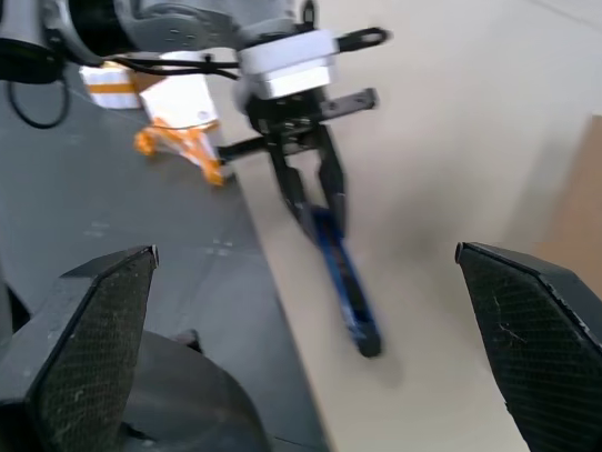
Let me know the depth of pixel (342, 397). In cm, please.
21.7cm from the camera.
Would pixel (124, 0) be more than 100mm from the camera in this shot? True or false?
True.
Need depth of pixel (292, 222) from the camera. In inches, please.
It's 11.9in away.
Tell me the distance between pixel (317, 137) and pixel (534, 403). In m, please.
0.233m
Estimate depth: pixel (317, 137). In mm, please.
288mm.
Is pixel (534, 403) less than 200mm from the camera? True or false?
True.
